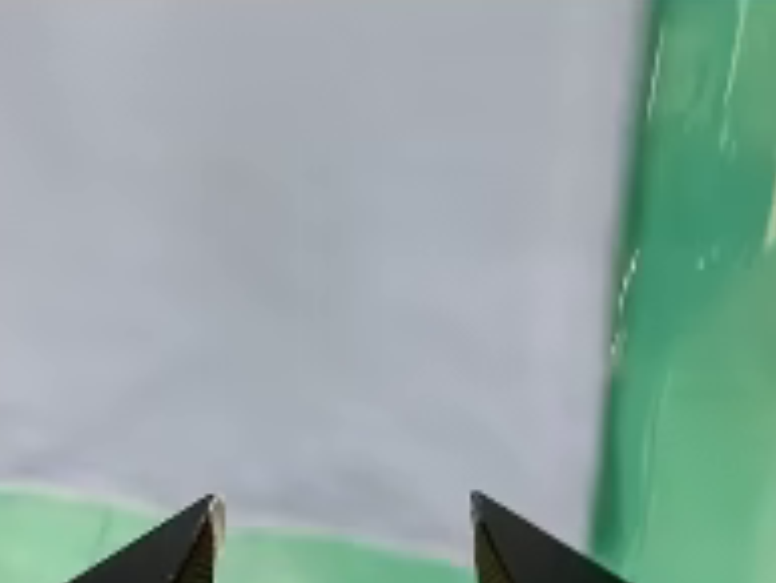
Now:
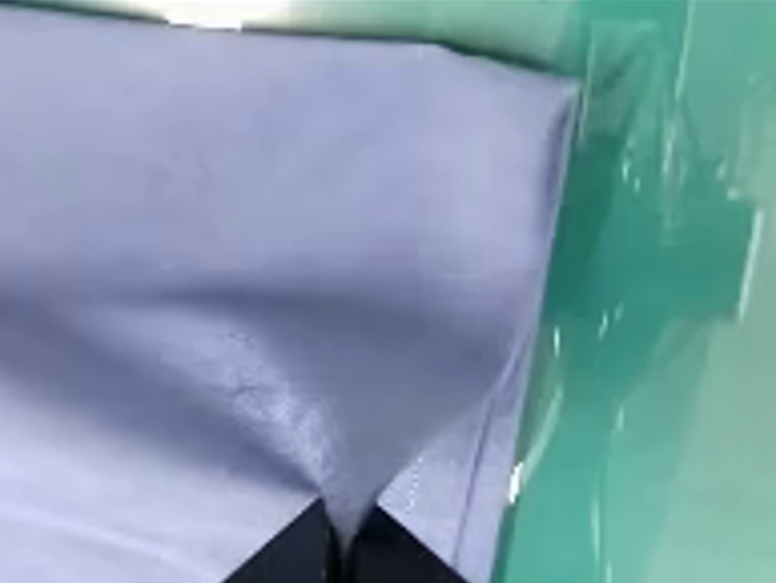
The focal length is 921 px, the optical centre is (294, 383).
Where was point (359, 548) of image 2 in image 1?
on the gripper
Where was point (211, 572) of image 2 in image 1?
out of view
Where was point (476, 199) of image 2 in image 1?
out of view
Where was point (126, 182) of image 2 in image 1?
out of view
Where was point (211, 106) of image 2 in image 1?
out of view
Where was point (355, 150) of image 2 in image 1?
out of view
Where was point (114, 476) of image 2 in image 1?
out of view
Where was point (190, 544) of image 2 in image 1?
out of view
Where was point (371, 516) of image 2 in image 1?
on the gripper
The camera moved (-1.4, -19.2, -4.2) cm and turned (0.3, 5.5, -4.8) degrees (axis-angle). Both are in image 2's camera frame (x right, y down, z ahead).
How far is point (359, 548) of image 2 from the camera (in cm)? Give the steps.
In image 1: it moves with the camera, so can't triangulate
Depth by eye ~ 14.3 cm
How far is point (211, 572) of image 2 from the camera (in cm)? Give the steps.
In image 1: out of view, so can't triangulate
Depth by eye ~ 26.2 cm
